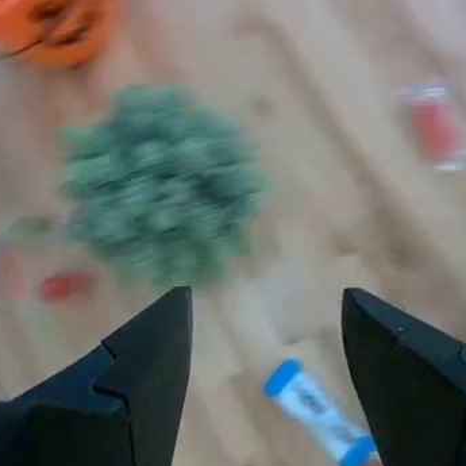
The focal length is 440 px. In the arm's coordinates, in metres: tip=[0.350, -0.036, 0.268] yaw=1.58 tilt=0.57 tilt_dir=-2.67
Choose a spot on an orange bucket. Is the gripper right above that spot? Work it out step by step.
Orange bucket: at (52, 30)
Spot straight below the gripper: (337, 305)
Offset right in the picture ≈ -0.217 m
Offset up in the picture ≈ 0.224 m
Picture right, in the arm's axes = (cos(yaw), sin(yaw)) = (cos(1.58), sin(1.58)) = (-0.009, 1.000)
Picture up, in the arm's axes = (-sin(yaw), cos(yaw)) = (-1.000, -0.009)
Move = offset right × picture right + offset up × picture up = -0.217 × (-0.009, 1.000) + 0.224 × (-1.000, -0.009) = (-0.222, -0.219) m
Goal = tip + move = (0.350, -0.036) + (-0.222, -0.219) = (0.128, -0.255) m
Distance to move = √((-0.222)² + (-0.219)²) = 0.312 m
Lined up (within 0.02 m)? 0.312 ≥ 0.02, so no
